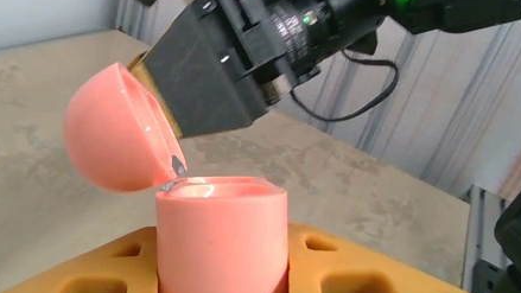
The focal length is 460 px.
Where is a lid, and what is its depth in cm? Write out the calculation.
Location: (122, 146)
Endpoints: (89, 80), (143, 188)
Size in the image = √((143 − 89)² + (188 − 80)²) = 121 px
Real size ≈ 1.9 cm
Distance = focal length × real size / size in the image = 460 × 1.9 / 121 = 7.2 cm
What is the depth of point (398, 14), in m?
0.283
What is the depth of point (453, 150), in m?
0.741
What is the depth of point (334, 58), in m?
0.808
